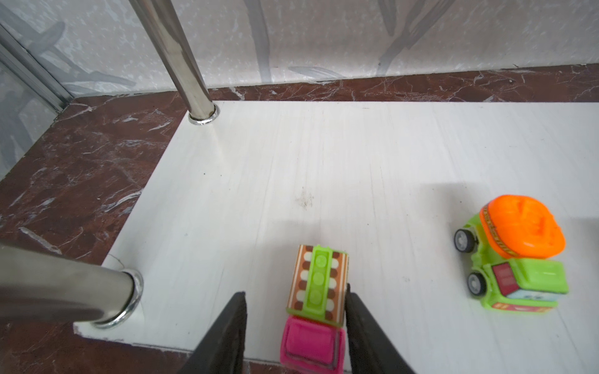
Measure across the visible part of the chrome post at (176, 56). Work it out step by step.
Physical span ≈ 2.3 cm
Edges: (164, 63), (190, 50)
Span in pixels = √((190 − 164)² + (63 − 50)²) = 29 px
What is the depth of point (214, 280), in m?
0.129
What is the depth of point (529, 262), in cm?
9.5
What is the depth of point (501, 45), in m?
0.339
